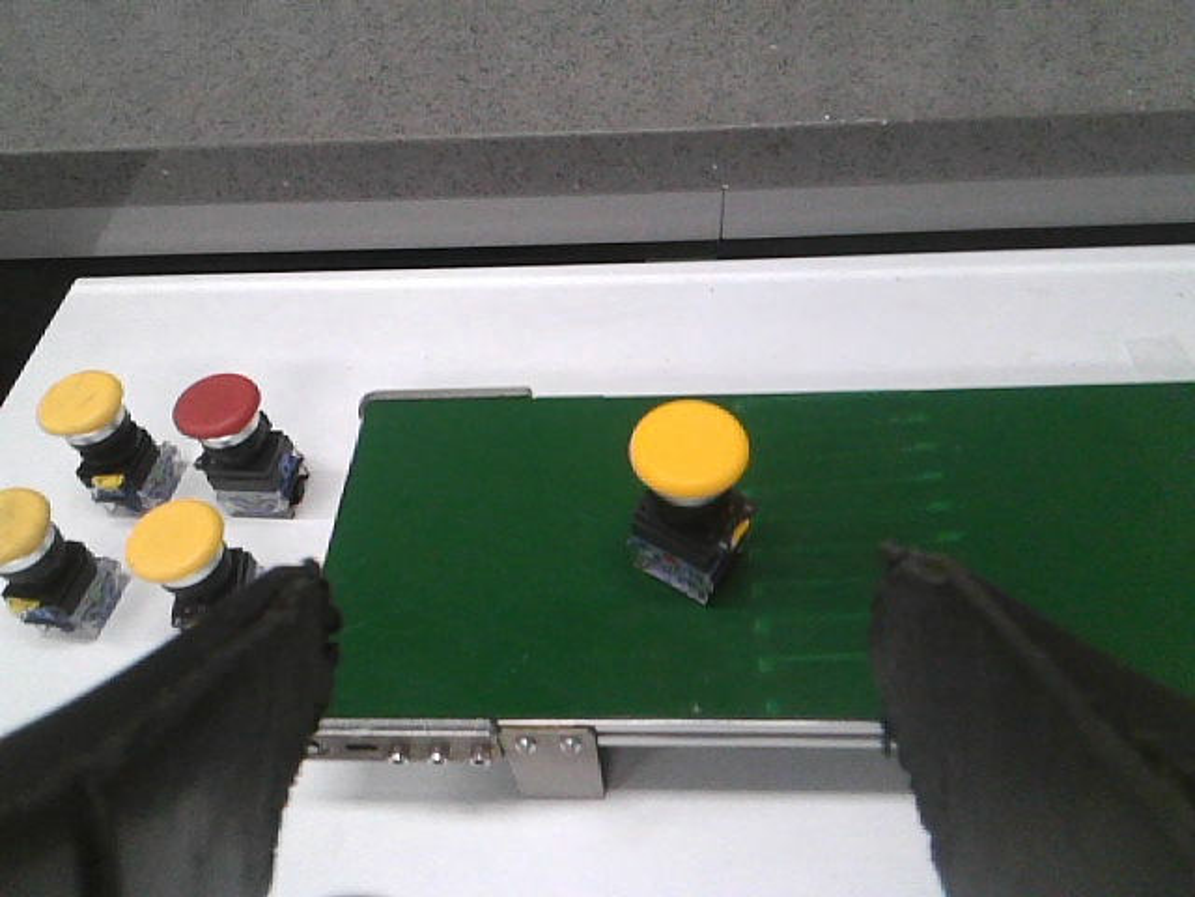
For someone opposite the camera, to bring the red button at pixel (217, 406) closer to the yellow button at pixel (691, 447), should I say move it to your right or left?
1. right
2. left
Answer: 2. left
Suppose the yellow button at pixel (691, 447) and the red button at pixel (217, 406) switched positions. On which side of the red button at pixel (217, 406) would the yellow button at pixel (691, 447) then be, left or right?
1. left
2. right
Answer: 1. left
